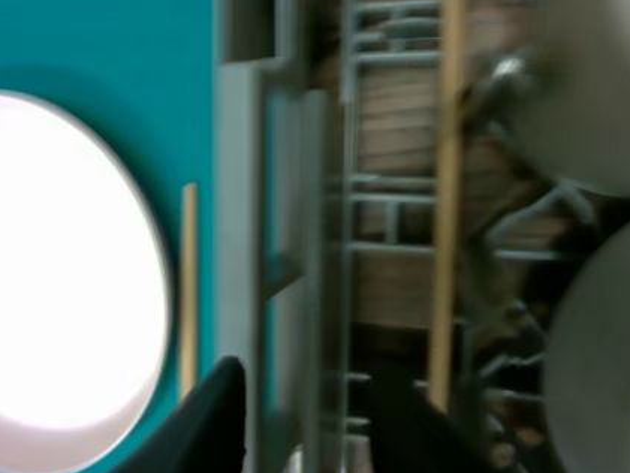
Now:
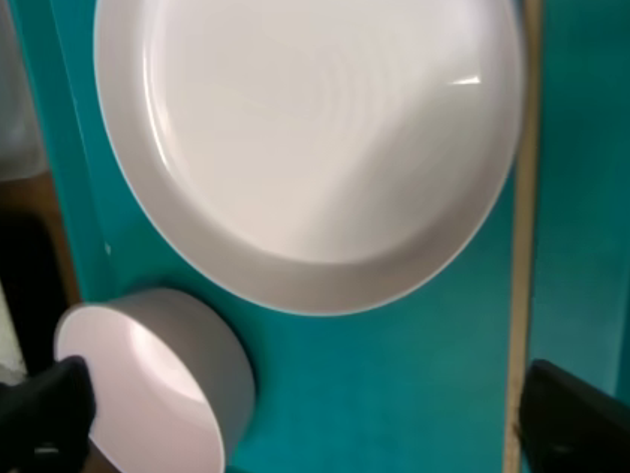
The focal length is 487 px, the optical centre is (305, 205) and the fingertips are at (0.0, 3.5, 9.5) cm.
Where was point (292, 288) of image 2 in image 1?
[16, 453]
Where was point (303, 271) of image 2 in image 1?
[31, 436]
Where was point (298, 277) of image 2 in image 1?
[28, 442]
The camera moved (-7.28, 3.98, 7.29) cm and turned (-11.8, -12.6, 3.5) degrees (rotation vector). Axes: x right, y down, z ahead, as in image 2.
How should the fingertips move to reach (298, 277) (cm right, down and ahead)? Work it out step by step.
Match in image 1: (28, 442)
Lens distortion: small
Without the rotation = (28, 442) rotated by (11.8, 12.6, -3.5) degrees = (179, 324)
Shift in x = 179 - 298 = -119 px
Pixels from centre = 179 - 305 = -126 px
Depth = (focal length × move right - pixels from centre × move ahead) / shift = (487 × (-7.28) - (-126) × 7.29) / (-119) = (-3545.36 - (-918.54)) / (-119) = -2626.82 / (-119) = 22.1 cm
Right of the camera = (x - centre x) × depth / focal length = (298 - 305) × 22.1 / 487 = -0.3 cm
Down from the camera = (y - centre y) × depth / focal length = (277 - 205) × 22.1 / 487 = 3.3 cm
Offset = (right, down, depth) - fingertips = (-0.3, 3.3, 22.1) - (0.0, 3.5, 9.5) = (-0.3, -0.2, 12.6) cm
Would the fingertips close on that exact spot? no
